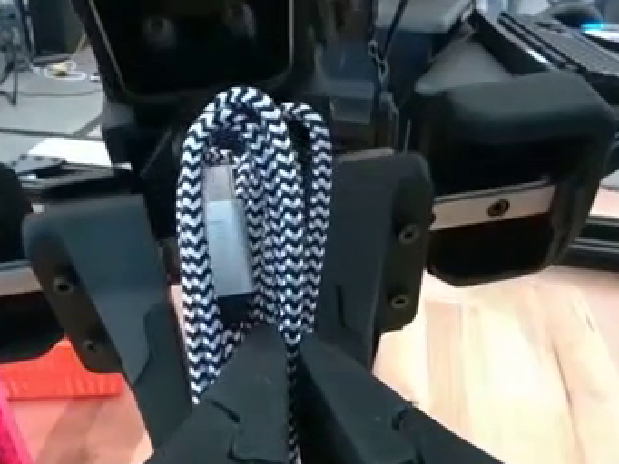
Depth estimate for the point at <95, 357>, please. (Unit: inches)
5.4
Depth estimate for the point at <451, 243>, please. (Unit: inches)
7.1
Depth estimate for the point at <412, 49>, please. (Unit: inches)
35.0
